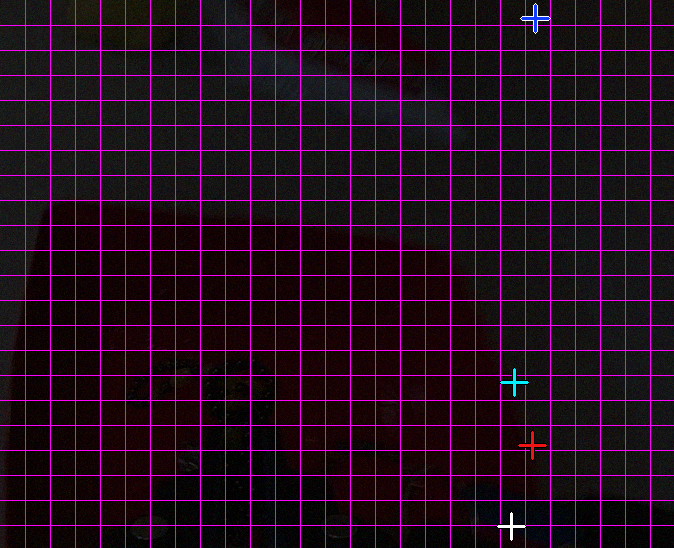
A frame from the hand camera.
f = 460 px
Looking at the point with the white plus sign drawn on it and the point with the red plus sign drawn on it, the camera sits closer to the point with the white plus sign drawn on it.
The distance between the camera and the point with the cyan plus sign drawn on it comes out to 0.368m.
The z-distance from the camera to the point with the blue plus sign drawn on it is 1.170m.
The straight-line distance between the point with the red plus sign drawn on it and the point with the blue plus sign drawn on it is 1.329m.
